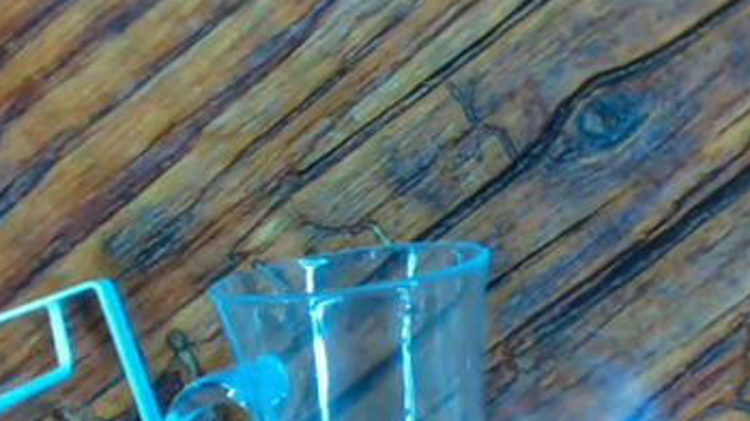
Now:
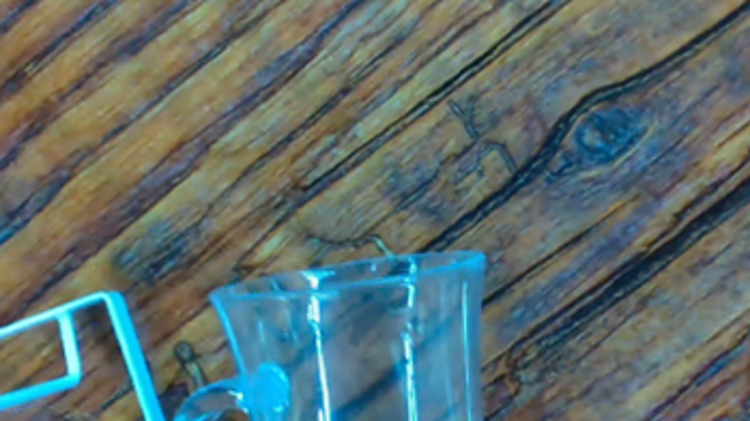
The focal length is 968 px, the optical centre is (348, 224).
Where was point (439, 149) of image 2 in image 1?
[437, 133]
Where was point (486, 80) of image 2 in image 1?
[487, 62]
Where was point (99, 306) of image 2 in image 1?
[89, 294]
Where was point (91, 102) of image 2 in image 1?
[76, 81]
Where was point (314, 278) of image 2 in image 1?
[310, 266]
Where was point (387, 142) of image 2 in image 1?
[385, 126]
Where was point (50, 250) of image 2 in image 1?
[36, 235]
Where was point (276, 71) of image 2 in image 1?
[269, 51]
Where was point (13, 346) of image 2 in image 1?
[1, 334]
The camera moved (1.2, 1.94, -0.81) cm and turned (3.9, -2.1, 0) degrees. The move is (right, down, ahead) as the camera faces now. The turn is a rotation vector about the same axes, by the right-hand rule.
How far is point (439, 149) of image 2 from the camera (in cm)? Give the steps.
Match in image 1: (437, 133)
Lens distortion: small
With the camera's turn undone = (437, 133) rotated by (-3.9, 2.1, 0) degrees = (472, 199)
Disparity in y = 199 - 149 = 50 px
Pixels from centre = 199 - 224 = -25 px
Depth = (focal length * move down - pixels from centre * move ahead) / disparity = (968 * 1.94 - (-25) * (-0.81)) / 50 = (1877.92 - 20.25) / 50 = 1857.67 / 50 = 37.2 cm
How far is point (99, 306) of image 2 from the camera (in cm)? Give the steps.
Match in image 1: (89, 294)
Lens distortion: small
With the camera's turn undone = (89, 294) rotated by (-3.9, 2.1, 0) degrees = (125, 360)
Disparity in y = 360 - 306 = 54 px
Pixels from centre = 360 - 224 = 136 px
Depth = (focal length * move down - pixels from centre * move ahead) / disparity = (968 * 1.94 - 136 * (-0.81)) / 54 = (1877.92 - (-110.16)) / 54 = 1988.08 / 54 = 36.8 cm
